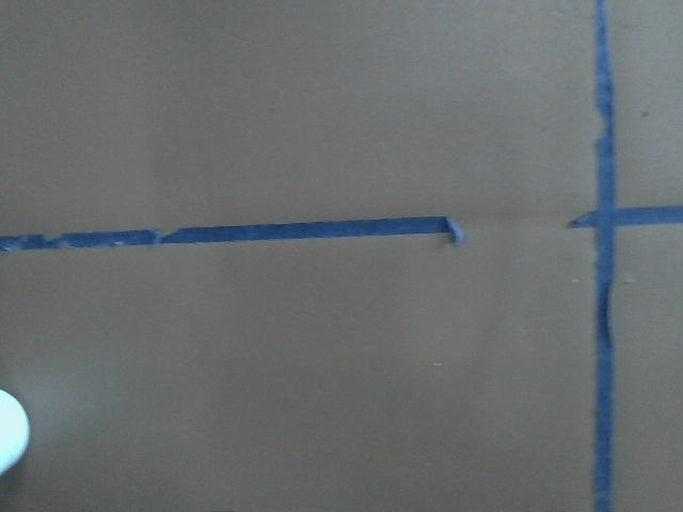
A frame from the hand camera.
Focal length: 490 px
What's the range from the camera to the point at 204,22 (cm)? 30.4 cm
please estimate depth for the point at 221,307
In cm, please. 30.7 cm
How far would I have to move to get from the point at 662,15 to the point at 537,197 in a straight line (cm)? 12.1 cm
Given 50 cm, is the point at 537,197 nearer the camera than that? yes
